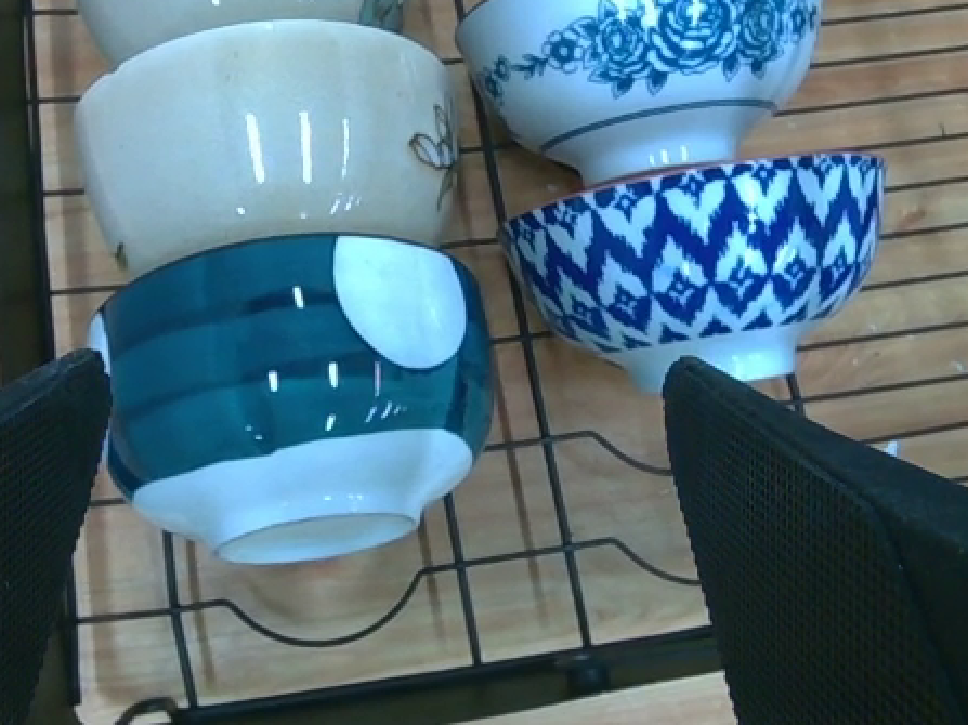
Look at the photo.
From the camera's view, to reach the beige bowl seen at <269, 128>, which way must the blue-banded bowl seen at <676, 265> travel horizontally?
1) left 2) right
1
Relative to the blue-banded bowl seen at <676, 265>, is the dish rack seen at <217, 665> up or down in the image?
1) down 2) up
1
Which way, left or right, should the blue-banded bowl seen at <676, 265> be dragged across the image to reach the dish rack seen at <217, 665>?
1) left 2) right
1
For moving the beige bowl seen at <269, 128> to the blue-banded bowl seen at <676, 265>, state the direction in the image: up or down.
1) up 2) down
2
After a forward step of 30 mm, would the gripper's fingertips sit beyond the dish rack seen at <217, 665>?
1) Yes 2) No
1
